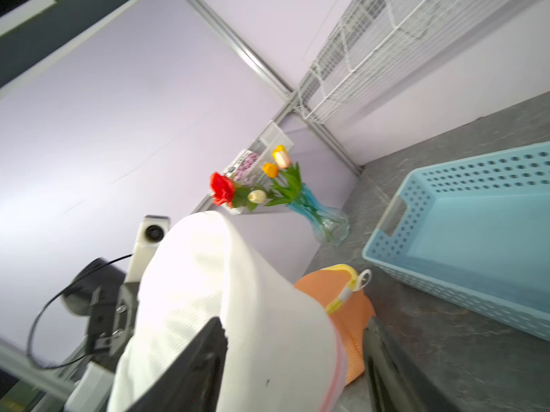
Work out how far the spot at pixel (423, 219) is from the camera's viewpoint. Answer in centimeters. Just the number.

46.0

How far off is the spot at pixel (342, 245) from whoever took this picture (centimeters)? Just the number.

67.7

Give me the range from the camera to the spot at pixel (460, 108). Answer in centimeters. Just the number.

52.2

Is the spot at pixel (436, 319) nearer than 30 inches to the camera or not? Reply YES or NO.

YES

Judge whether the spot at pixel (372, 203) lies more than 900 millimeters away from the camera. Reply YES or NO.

NO

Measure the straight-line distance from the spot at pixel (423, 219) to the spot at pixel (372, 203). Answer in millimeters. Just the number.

224

